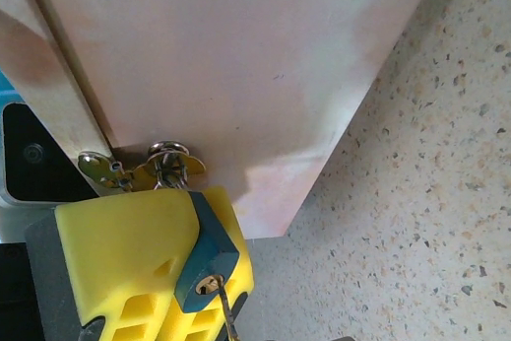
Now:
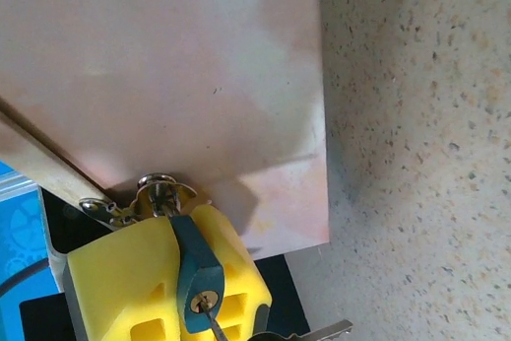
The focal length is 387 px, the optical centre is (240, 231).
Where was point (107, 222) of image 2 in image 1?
moved
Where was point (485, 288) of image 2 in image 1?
[393, 250]
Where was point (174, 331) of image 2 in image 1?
moved
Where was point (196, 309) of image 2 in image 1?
moved
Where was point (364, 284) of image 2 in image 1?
[292, 266]
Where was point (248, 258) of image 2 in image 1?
moved
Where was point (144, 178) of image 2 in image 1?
moved
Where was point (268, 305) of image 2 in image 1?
moved
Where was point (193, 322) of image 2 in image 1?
moved
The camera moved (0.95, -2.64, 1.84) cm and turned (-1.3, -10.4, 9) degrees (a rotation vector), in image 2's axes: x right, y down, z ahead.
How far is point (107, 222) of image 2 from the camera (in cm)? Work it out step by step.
Match in image 1: it moved, so can't triangulate
Depth ≈ 13.3 cm
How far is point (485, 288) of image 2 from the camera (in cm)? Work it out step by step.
Match in image 1: (393, 250)
Lens distortion: small
With the camera's turn undone = (393, 250) rotated by (1.3, 10.4, -9) degrees = (482, 210)
Parallax in y = 210 - 288 = -78 px
Pixels from centre = 210 - 231 = -21 px
Depth = (focal length · move down - pixels from centre · move ahead) / parallax = (387 · (-2.64) - (-21) · 1.84) / (-78) = (-1021.68 - (-38.64)) / (-78) = -983.04 / (-78) = 12.6 cm
